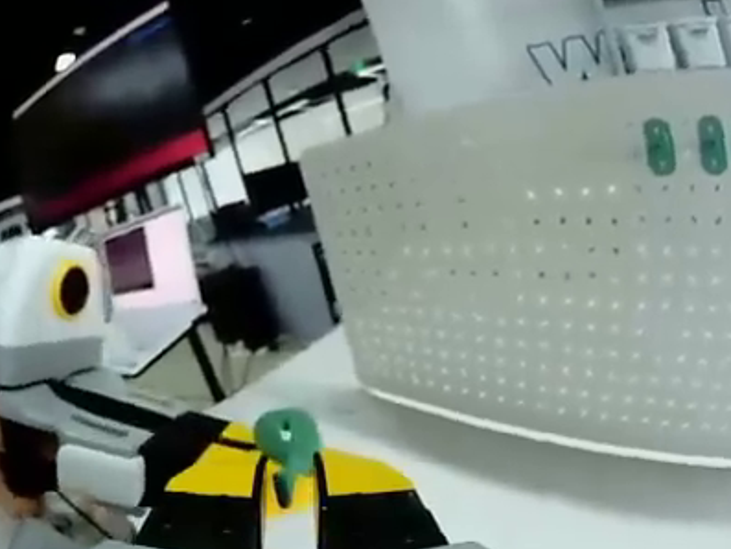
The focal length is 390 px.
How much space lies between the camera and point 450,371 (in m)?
0.471

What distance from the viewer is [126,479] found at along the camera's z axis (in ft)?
0.334

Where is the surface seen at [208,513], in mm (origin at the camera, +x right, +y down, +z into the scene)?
(-31, 52, 68)

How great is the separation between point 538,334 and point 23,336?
413 mm

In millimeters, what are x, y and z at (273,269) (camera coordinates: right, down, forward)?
(-639, -32, 2668)

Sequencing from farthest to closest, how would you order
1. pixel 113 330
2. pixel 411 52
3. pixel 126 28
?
pixel 411 52 > pixel 113 330 > pixel 126 28

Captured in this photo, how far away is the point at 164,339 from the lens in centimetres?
70.0

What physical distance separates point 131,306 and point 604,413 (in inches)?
39.47

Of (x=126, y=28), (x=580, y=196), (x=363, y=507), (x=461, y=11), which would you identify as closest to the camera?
(x=363, y=507)

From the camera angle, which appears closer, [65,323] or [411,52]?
[65,323]

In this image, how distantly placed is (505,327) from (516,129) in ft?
0.654

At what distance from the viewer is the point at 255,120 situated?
15.591 ft

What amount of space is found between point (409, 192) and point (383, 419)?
310 millimetres

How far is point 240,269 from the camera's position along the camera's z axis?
8.965 feet

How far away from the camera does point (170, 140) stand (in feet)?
2.087

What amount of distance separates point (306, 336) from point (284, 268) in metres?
0.518

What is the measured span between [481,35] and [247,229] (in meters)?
2.314

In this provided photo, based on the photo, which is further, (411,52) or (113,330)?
(411,52)

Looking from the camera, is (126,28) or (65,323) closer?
(65,323)

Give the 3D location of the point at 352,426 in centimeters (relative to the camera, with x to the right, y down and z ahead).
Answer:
(-1.2, 21.3, 52.1)

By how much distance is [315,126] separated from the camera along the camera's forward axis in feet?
13.872

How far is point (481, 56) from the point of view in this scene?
233.0 cm

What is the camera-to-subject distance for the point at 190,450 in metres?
0.125
